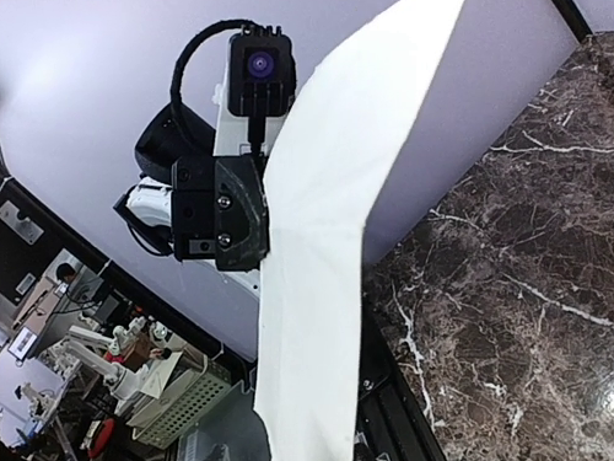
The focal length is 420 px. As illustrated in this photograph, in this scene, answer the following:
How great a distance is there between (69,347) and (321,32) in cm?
115.1

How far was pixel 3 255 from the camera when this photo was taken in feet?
2.361

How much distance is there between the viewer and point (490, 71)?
0.705 metres

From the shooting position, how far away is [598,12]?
2.042 feet

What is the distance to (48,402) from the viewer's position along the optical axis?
9.628 ft

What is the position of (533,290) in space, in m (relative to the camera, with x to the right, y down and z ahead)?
(0.259, 0.066, 0.431)

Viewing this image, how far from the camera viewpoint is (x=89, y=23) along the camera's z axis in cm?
59.5

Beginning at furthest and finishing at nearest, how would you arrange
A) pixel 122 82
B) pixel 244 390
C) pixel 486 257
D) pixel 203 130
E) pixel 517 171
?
pixel 244 390
pixel 122 82
pixel 517 171
pixel 486 257
pixel 203 130

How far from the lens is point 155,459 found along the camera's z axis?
2.591 metres

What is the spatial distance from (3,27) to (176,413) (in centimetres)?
84.8

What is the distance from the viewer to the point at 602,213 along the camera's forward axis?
413 mm

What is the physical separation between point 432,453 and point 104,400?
3.463 metres

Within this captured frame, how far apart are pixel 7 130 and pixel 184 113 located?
55.7 cm

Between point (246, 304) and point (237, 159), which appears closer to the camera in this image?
point (237, 159)

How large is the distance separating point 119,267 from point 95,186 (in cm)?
15.9

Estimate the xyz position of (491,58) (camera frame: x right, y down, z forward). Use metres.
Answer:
(0.349, -0.324, 0.699)

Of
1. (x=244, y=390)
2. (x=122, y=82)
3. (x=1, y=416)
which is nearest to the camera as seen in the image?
(x=122, y=82)

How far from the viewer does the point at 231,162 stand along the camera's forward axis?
0.229 m

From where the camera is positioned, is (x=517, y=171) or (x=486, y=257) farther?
(x=517, y=171)

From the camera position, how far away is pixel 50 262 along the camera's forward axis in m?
0.794

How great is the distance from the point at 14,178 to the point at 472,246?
790 millimetres

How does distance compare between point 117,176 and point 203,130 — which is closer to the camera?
point 203,130

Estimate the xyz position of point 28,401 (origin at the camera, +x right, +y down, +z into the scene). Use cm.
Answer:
(-246.4, 150.2, 295.5)
